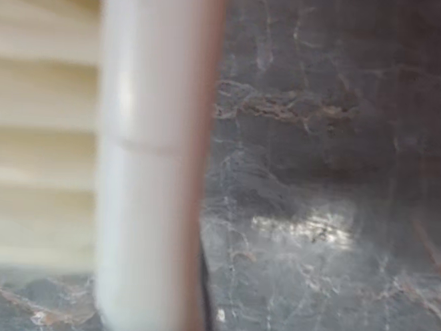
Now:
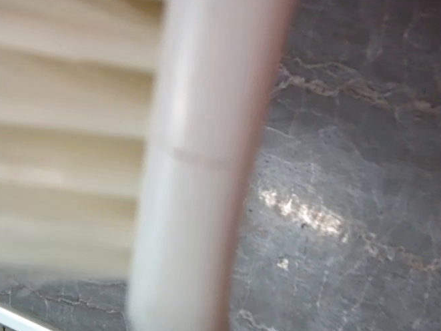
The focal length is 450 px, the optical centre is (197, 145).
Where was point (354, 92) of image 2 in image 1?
[253, 109]
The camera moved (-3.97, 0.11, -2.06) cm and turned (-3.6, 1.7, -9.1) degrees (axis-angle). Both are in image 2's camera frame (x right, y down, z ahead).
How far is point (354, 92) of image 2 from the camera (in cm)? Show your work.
Match in image 1: (253, 109)
Lens distortion: small
Corrected for the turn = (253, 109) rotated by (3.6, -1.7, 9.1) degrees = (247, 89)
Shift in x = 247 - 354 = -107 px
Pixels from centre = 247 - 197 = 50 px
Depth = (focal length * move right - pixels from centre * move ahead) / shift = (450 * (-3.97) - 50 * (-2.06)) / (-107) = (-1786.5 - (-103)) / (-107) = -1683.5 / (-107) = 15.7 cm
